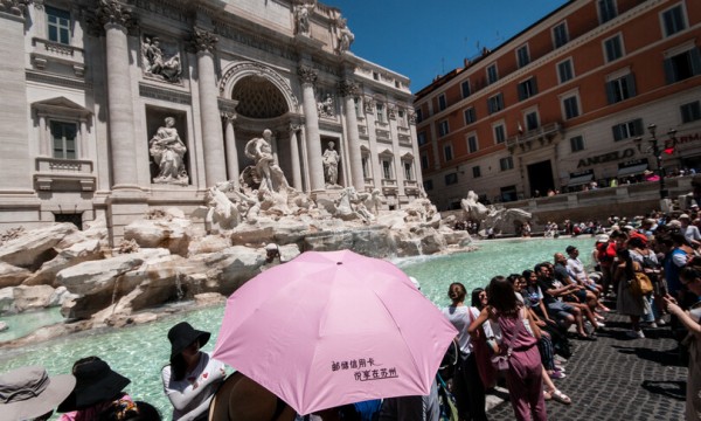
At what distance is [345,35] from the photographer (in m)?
24.9

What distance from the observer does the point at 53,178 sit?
12.7 m

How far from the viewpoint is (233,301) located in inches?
90.4

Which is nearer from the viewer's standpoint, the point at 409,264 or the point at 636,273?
the point at 636,273

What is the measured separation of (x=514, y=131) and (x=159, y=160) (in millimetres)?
25483

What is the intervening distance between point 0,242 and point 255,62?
13710 mm

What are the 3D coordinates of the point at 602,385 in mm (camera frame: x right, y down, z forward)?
(2517, 1746, 3508)

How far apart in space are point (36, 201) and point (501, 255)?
16.7 meters

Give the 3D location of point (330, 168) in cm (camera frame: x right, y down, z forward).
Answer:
(-134, -272, 2298)

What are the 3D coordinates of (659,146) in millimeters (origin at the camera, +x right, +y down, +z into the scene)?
(17851, -3678, 20266)

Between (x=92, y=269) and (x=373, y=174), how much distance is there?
20.1m

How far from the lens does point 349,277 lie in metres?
1.83

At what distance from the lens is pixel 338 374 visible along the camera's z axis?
150cm

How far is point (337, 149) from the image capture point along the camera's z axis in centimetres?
2428

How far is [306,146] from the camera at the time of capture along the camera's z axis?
21.5 meters

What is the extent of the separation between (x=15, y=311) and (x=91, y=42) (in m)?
11.0

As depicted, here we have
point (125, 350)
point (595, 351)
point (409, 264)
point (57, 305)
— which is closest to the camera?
point (595, 351)

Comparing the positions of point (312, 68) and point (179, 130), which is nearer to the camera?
point (179, 130)

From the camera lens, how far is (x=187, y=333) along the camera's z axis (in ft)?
7.14

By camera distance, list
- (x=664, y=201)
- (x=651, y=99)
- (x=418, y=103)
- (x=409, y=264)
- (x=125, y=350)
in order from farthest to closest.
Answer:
(x=418, y=103), (x=651, y=99), (x=664, y=201), (x=409, y=264), (x=125, y=350)

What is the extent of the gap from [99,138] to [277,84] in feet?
32.1

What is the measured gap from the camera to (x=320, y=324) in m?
1.61

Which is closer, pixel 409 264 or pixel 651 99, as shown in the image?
pixel 409 264
